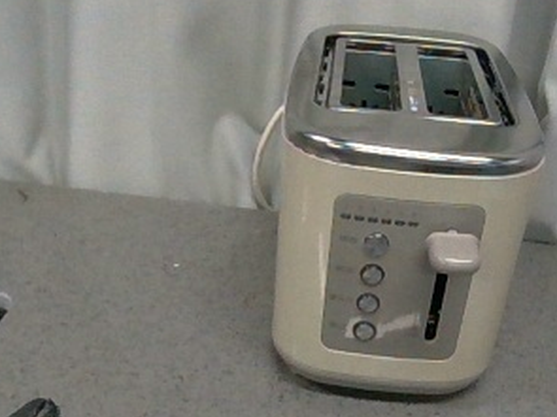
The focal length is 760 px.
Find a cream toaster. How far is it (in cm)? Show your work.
Position in the image: (412, 146)
Opposite edges: (283, 199), (526, 221)
Apparent size = sqrt((526 - 283)**2 + (221 - 199)**2) = 244 px
Real size ~ 13.8 cm
Depth = focal length * real size / apparent size = 760 * 13.8 / 244 = 43.0 cm
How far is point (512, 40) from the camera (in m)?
0.606
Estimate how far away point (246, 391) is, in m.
0.496
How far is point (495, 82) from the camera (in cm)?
49.7
